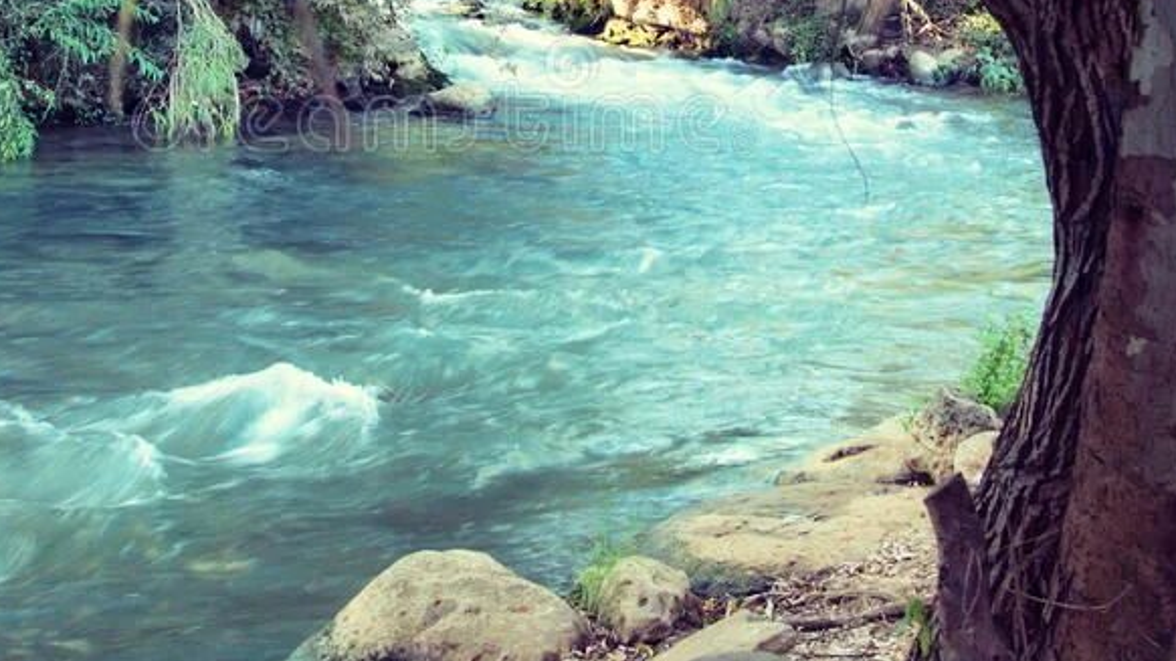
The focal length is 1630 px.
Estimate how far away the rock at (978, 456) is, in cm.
586.7
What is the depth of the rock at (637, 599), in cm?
522.7
